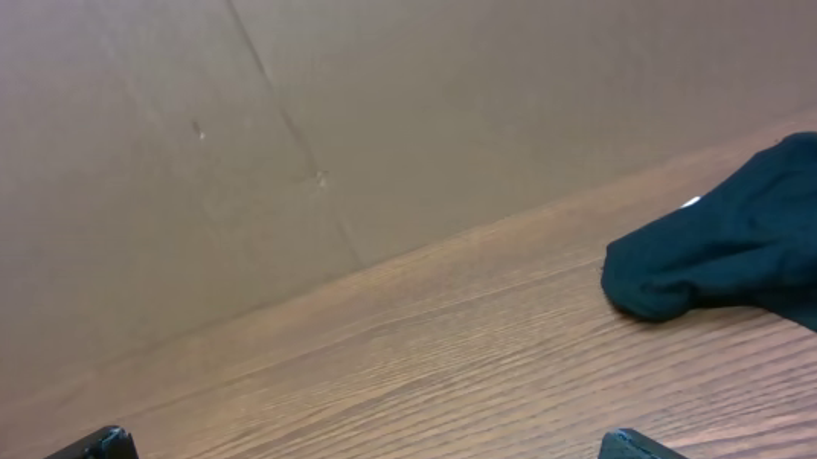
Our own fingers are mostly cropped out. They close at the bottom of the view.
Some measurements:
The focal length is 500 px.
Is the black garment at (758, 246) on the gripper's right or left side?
Right.
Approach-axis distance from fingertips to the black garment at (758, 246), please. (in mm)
250 millimetres.
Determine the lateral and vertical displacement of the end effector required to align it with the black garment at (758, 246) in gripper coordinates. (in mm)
Right by 273 millimetres / down by 54 millimetres.
